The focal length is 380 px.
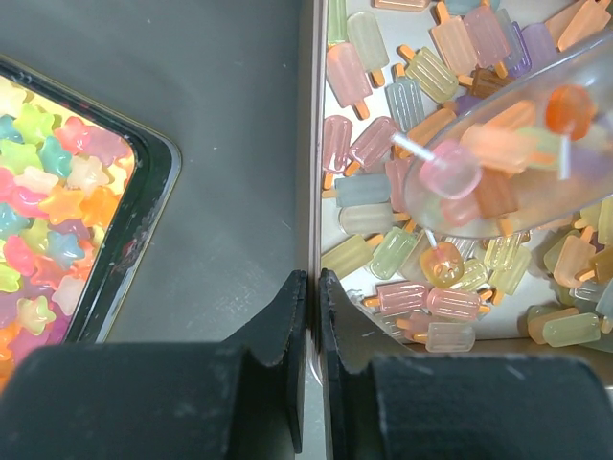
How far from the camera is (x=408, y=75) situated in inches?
7.46

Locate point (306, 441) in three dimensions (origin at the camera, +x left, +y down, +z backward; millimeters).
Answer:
(3, 135, -239)

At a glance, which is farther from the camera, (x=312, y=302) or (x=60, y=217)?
(x=60, y=217)

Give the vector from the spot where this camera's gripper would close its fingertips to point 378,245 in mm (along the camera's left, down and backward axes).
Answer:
(-36, -11, -59)

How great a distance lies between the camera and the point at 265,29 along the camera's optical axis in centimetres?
19.4

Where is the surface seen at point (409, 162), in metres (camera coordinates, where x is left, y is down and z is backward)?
(-0.052, -0.036, -0.198)

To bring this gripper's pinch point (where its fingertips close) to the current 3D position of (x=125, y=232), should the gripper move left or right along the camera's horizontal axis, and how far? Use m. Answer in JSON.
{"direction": "left", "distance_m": 0.087}

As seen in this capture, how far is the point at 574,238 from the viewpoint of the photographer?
208 millimetres

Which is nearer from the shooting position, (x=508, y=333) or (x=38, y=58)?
(x=38, y=58)

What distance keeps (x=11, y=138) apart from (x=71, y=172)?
33mm

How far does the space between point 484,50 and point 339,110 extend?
0.259 ft

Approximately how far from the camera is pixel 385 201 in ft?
0.667

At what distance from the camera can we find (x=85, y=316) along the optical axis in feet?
0.574

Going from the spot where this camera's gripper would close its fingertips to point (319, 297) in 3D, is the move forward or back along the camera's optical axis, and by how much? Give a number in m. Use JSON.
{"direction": "back", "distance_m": 0.029}

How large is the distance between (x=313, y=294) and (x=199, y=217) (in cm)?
11.0

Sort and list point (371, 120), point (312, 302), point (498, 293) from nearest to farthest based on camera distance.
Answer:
point (312, 302)
point (371, 120)
point (498, 293)

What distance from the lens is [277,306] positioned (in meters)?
0.104

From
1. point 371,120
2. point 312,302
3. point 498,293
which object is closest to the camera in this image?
point 312,302

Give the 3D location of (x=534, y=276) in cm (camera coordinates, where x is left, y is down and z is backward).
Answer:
(-12.9, 2.7, -21.5)

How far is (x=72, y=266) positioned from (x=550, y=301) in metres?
0.271

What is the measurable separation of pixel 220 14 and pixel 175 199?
10.1cm

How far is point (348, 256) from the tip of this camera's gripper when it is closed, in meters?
0.061

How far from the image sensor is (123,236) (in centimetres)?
17.2

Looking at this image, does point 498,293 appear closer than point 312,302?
No

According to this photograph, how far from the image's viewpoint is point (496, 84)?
0.631ft

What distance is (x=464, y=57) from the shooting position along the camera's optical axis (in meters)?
0.187

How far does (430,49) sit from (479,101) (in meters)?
0.037
